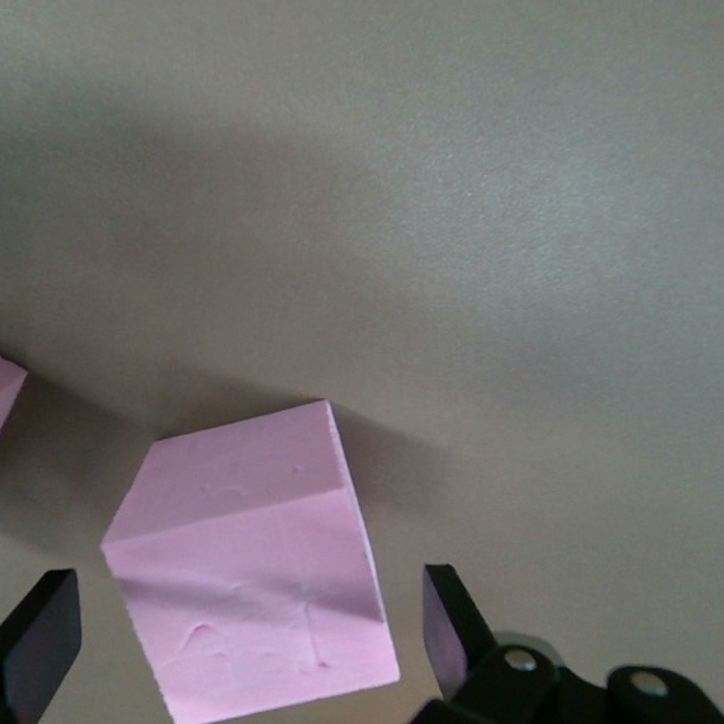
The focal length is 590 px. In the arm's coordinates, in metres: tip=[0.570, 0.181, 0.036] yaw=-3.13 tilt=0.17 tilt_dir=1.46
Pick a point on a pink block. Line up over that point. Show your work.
Pink block: pixel (237, 549)
Going straight down, the gripper lands at: (251, 576)
Gap right in the picture ~ -0.002 m
Gap up in the picture ~ 0.021 m
Picture right, in the arm's axes = (cos(yaw), sin(yaw)) = (cos(-3.13), sin(-3.13)) = (-1.000, -0.012)
Picture up, in the arm's axes = (-sin(yaw), cos(yaw)) = (0.012, -1.000)
Move = gap right * picture right + gap up * picture up = -0.002 * (-1.000, -0.012) + 0.021 * (0.012, -1.000) = (0.002, -0.021) m
Target = tip + move = (0.570, 0.181) + (0.002, -0.021) = (0.572, 0.160) m
Length of the move = sqrt(0.002**2 + (-0.021)**2) = 0.021 m
Already lined up (within 0.02 m)? 0.021 >= 0.02, so no
